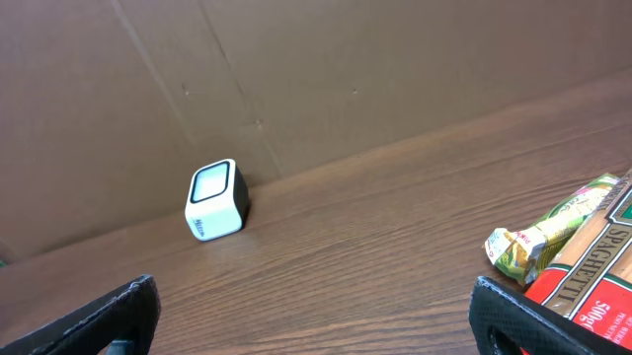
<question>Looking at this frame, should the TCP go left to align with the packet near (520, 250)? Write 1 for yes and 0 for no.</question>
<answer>0</answer>
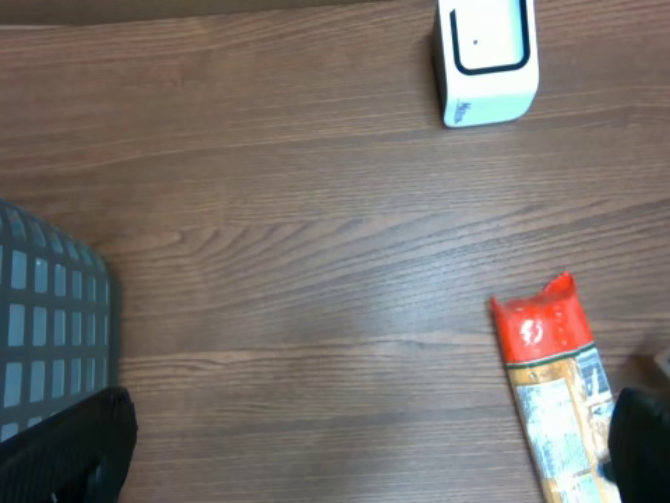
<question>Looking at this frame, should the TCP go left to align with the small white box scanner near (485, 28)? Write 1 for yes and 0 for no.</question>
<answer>0</answer>
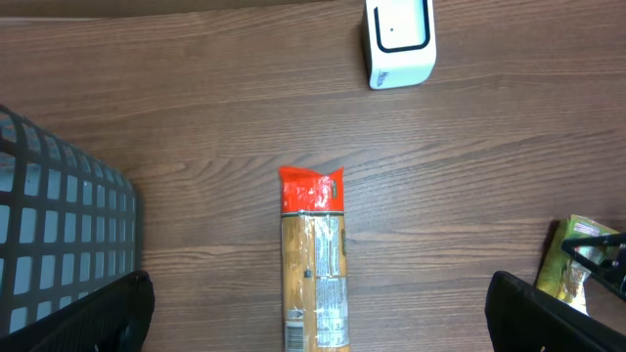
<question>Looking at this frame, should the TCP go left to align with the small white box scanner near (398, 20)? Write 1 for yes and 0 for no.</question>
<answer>0</answer>
